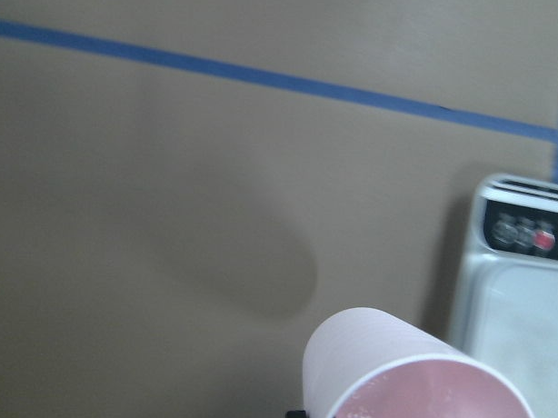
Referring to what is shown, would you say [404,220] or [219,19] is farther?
[404,220]

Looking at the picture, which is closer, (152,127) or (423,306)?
(152,127)

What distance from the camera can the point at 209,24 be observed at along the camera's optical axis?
26.7cm

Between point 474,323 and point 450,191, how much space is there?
0.294 feet

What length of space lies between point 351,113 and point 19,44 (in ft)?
0.678

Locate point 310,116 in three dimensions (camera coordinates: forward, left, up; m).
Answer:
(0.278, -0.021, 0.061)

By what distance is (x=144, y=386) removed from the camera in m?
0.261

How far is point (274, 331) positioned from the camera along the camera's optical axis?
0.899 ft

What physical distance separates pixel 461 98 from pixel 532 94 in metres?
0.057

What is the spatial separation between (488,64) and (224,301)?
0.247 meters

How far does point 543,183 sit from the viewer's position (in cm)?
28.3

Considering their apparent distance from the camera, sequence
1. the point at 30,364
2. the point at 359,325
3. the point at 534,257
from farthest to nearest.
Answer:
the point at 534,257 → the point at 30,364 → the point at 359,325

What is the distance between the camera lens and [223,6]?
26.9 centimetres

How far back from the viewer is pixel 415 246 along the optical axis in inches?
11.42

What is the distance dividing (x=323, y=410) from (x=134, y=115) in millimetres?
198

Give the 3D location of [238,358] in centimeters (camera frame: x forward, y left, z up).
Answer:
(27.0, 2.6, -9.6)

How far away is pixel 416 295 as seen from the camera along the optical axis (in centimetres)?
29.0

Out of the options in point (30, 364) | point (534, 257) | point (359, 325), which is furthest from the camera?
point (534, 257)

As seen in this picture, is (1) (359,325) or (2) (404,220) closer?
(1) (359,325)

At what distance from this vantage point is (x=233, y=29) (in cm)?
27.0

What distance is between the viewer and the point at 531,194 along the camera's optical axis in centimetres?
28.2

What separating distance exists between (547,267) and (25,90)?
0.339 m

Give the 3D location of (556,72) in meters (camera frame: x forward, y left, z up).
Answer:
(0.308, -0.204, 0.101)
